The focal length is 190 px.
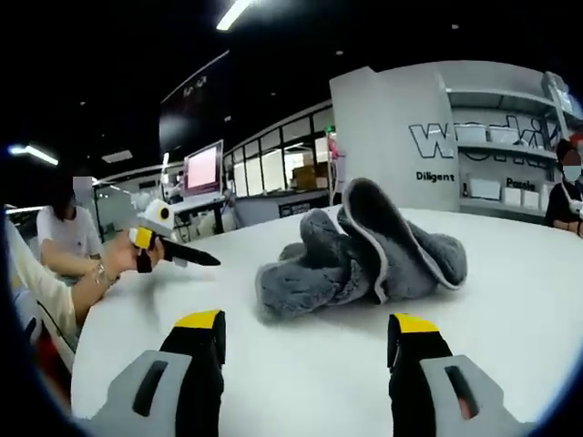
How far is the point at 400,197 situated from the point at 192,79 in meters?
2.506

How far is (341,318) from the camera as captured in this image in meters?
0.208

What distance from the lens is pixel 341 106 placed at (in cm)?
240.6

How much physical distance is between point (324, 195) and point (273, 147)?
256.8cm

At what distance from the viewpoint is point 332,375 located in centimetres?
13.0

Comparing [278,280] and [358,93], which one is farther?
[358,93]

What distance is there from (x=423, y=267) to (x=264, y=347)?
0.195 meters

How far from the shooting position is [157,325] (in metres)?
0.184

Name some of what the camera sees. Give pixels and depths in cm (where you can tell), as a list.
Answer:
- white table [510, 309]
- towel [364, 255]: 19.3 cm

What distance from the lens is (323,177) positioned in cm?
302.9

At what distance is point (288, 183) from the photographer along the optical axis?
14.653 feet

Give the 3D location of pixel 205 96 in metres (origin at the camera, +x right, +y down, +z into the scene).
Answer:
(-0.404, -0.546, 0.593)

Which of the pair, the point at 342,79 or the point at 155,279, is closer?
the point at 155,279

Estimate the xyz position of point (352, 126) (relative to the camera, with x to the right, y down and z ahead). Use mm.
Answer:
(722, -1442, 2406)

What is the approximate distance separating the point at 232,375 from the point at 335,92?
3.184 metres

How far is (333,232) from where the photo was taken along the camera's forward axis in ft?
0.756

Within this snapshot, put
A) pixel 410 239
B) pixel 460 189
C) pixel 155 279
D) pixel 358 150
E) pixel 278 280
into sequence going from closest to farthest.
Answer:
pixel 410 239 < pixel 278 280 < pixel 155 279 < pixel 460 189 < pixel 358 150

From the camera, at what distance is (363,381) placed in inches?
4.64
